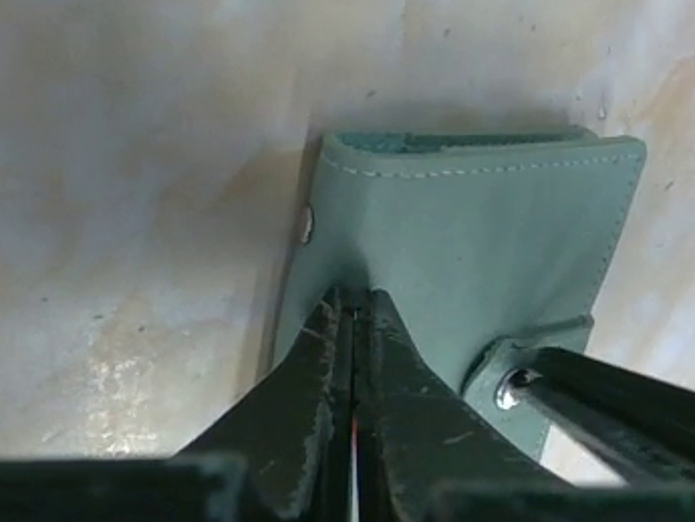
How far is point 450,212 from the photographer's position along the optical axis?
0.15 metres

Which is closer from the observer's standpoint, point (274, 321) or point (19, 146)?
point (19, 146)

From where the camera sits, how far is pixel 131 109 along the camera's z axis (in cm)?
12.0

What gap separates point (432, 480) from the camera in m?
0.08

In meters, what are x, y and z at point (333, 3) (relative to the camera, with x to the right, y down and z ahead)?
(-0.002, -0.040, 0.132)

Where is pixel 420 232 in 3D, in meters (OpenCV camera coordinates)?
(0.012, -0.005, 0.148)

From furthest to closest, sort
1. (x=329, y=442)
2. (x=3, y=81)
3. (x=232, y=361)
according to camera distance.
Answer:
(x=232, y=361), (x=3, y=81), (x=329, y=442)

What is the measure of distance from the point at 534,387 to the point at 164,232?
0.08 metres

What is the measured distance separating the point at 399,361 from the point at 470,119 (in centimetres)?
6.9

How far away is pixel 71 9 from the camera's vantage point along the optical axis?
10.8 cm

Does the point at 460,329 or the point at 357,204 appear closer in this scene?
the point at 357,204

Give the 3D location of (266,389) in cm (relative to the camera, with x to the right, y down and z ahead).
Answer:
(-0.9, 1.5, 10.1)

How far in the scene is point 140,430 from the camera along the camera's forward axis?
5.91 inches

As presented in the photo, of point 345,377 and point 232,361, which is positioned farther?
point 232,361

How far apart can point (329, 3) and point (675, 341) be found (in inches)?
7.47

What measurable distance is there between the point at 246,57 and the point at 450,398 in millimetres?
60

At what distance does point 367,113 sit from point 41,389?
0.224 ft

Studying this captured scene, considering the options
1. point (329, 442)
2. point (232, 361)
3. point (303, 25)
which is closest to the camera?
point (329, 442)

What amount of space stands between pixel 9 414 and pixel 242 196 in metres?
0.05

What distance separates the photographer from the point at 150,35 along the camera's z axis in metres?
0.12

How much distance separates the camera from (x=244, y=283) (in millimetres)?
148

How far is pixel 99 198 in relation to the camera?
0.12 meters

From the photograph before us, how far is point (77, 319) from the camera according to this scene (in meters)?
0.13
